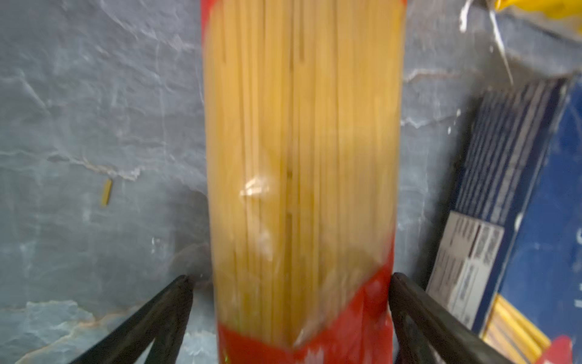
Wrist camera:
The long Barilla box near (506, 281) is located 89 mm from the end effector's fingertips.
